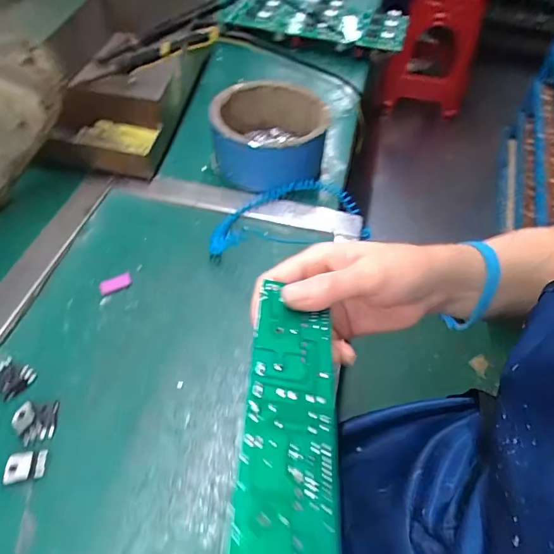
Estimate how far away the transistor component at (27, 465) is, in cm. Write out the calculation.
Endpoints: (3, 484), (47, 450)
True size ≈ 3.7 cm
Apparent size = √((47 − 3)² + (484 − 450)²) = 56 px
Focal length ≈ 420 px
Depth = focal length × true size ÷ apparent size = 420 × 3.7 ÷ 56 = 27.8 cm
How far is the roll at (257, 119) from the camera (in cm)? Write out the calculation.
Endpoints: (209, 124), (330, 124)
True size ≈ 12.9 cm
Apparent size = 330 − 209 = 121 px
Depth = focal length × true size ÷ apparent size = 420 × 12.9 ÷ 121 = 44.8 cm
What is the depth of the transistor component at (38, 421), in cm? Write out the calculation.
Endpoints: (11, 423), (57, 423)
True size ≈ 3.2 cm
Apparent size = 57 − 11 = 46 px
Depth = focal length × true size ÷ apparent size = 420 × 3.2 ÷ 46 = 29.2 cm
